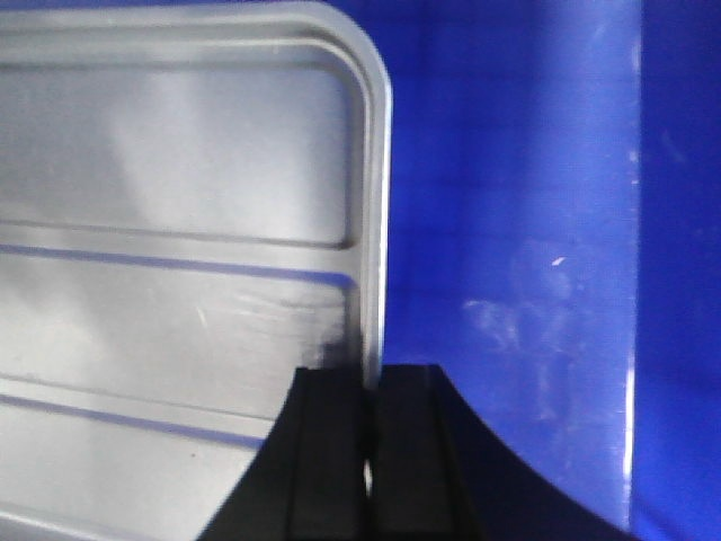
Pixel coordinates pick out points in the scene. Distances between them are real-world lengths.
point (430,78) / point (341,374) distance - 0.22 m.
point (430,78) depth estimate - 0.29 m.
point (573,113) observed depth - 0.28 m.
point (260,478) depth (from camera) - 0.08 m.
